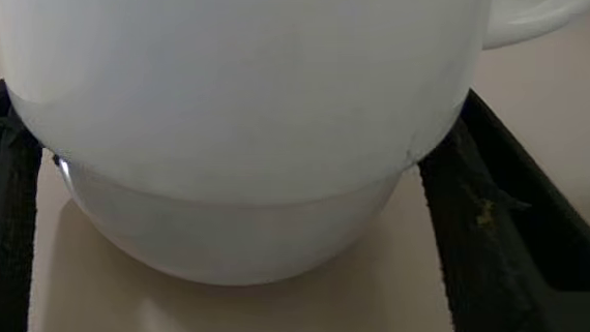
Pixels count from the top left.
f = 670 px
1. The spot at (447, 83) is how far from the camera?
3.9 in
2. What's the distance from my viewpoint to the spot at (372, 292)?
5.4 in
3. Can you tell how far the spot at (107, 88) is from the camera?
3.3 in
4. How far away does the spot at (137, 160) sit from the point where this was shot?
3.6 in
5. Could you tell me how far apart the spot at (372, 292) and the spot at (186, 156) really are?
2.4 in
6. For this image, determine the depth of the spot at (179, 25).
3.0 in
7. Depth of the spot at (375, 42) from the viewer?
3.3 in
